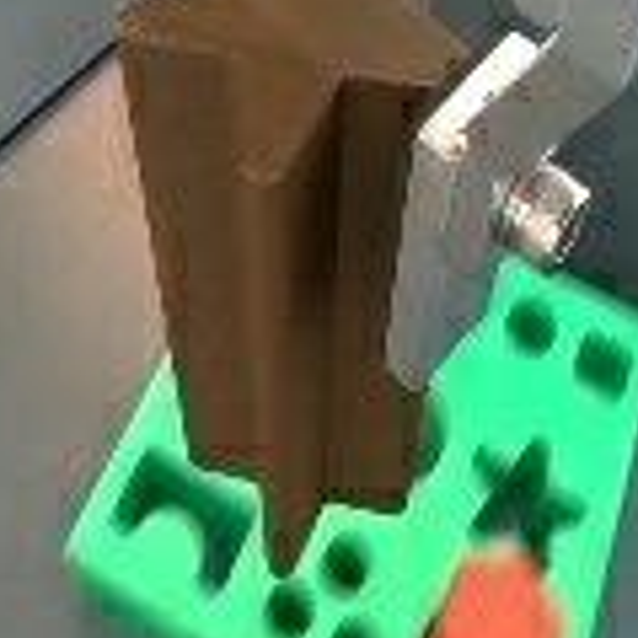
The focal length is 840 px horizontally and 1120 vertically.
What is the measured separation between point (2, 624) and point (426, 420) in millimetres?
235

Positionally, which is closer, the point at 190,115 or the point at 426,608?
the point at 190,115

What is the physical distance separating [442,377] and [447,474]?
4.2cm

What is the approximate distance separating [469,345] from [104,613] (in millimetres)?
219

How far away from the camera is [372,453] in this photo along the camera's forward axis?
0.17 metres

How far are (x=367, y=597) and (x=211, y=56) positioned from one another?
294 millimetres

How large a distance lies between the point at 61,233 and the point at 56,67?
10.9 cm

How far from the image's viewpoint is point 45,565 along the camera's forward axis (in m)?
0.43

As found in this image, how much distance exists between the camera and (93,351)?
0.49 meters

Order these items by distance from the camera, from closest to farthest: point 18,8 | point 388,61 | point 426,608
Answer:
1. point 388,61
2. point 426,608
3. point 18,8

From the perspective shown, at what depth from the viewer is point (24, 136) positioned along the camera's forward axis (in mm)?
567

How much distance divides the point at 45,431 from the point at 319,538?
0.17m

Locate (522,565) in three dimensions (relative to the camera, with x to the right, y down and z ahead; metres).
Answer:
(0.082, 0.075, 0.341)

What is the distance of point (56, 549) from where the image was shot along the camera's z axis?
43.7 cm

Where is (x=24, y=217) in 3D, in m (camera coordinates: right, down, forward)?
(-0.193, -0.050, 0.536)

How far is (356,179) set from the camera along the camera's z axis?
0.420 ft

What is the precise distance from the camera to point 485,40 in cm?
50.7

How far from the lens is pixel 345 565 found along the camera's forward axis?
1.357 ft

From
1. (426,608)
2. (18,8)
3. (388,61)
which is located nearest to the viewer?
(388,61)

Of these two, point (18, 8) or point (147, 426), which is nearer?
point (147, 426)

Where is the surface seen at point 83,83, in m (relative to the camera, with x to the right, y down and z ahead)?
(-0.170, -0.127, 0.593)

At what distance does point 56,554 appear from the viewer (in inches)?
17.13
